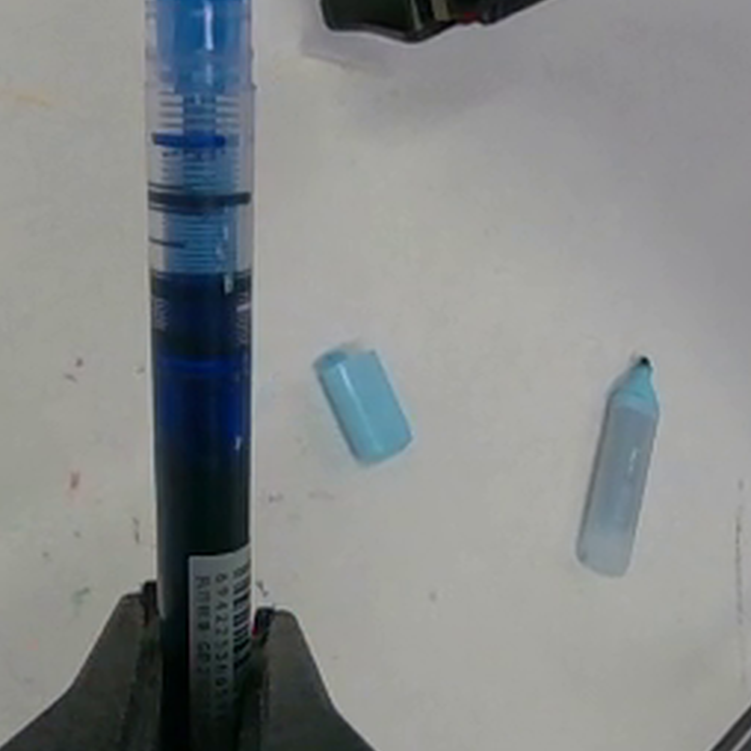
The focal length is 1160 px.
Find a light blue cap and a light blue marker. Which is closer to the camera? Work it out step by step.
Light blue cap: pixel (350, 374), depth ≈ 43.8 cm
Light blue marker: pixel (634, 412), depth ≈ 51.1 cm
Comparison: 43.8 < 51.1
Closer: light blue cap
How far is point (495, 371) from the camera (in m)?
0.49
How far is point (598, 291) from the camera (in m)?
0.53
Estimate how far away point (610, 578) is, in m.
0.50
